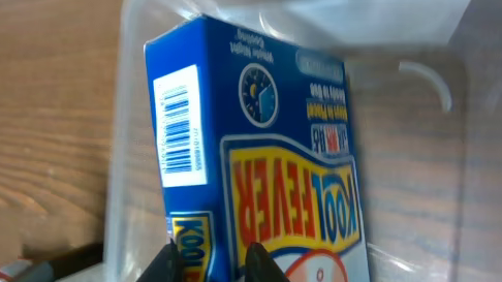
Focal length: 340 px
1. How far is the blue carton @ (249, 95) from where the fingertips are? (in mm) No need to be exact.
52
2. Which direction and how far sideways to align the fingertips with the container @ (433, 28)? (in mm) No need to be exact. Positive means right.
107
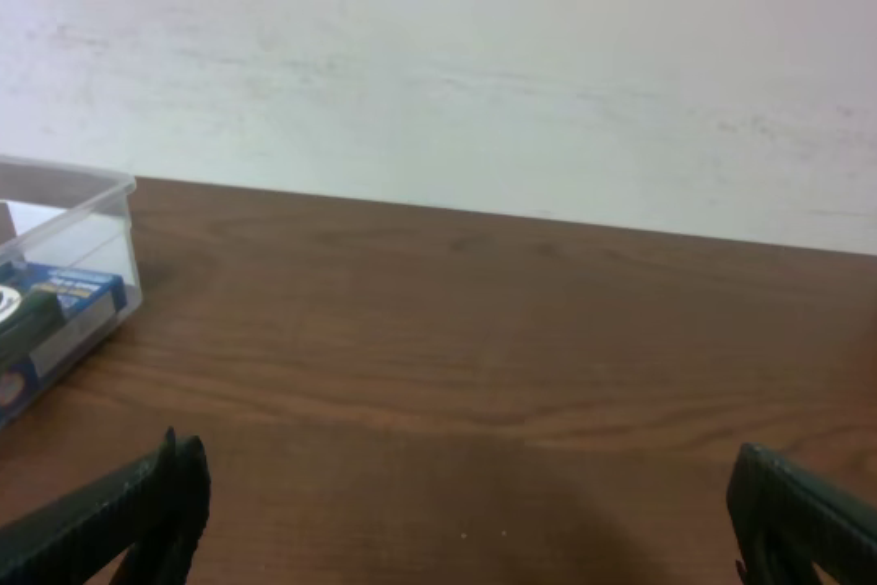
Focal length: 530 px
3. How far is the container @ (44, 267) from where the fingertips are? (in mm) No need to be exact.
332
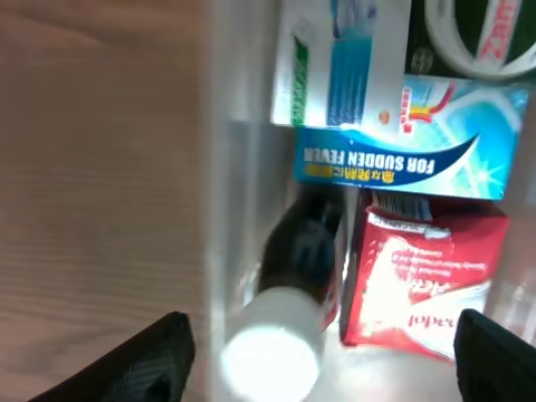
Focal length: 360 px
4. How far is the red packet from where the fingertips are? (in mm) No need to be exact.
93
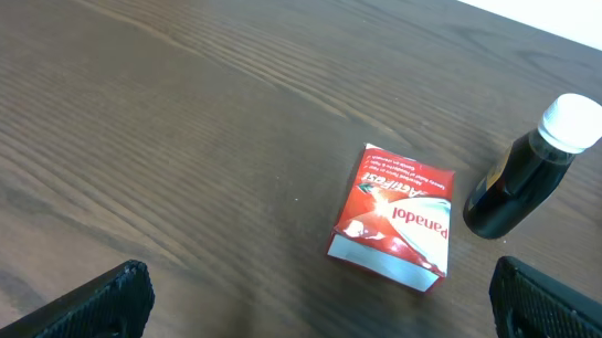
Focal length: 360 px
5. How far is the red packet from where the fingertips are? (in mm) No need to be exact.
136
